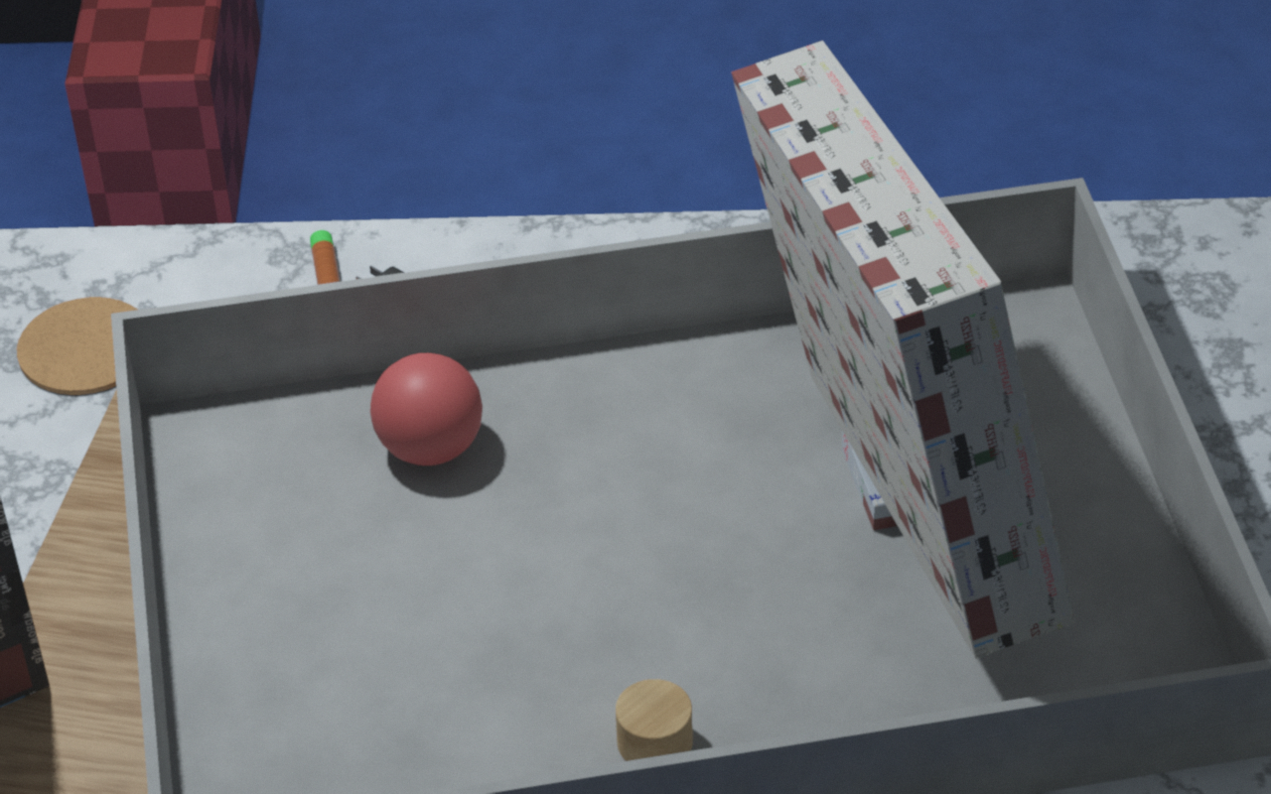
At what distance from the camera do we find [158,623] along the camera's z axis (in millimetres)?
1672

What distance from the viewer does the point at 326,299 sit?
1.767 m

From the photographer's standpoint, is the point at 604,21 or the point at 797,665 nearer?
the point at 797,665

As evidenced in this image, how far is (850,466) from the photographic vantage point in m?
1.740

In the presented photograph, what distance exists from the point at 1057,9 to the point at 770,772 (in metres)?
2.007

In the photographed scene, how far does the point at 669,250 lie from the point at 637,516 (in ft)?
0.571

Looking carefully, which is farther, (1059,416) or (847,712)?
(1059,416)

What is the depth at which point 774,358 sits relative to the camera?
181.4 cm

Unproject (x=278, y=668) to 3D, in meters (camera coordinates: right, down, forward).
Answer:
(-0.200, 0.152, 1.647)

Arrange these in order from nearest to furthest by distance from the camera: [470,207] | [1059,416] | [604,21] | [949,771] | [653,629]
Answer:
1. [949,771]
2. [653,629]
3. [1059,416]
4. [470,207]
5. [604,21]

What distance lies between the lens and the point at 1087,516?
1.713 metres

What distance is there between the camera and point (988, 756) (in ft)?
5.066

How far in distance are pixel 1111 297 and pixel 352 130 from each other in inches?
63.78

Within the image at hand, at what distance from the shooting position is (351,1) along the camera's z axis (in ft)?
11.229

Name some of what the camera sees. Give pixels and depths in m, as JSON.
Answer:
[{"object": "coaster", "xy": [71, 346], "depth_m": 1.837}, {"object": "cylinder", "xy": [653, 720], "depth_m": 1.576}]

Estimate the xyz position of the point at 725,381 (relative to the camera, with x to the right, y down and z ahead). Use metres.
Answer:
(0.055, -0.009, 1.801)

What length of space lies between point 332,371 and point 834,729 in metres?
0.454

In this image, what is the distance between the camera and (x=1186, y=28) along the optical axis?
3345mm
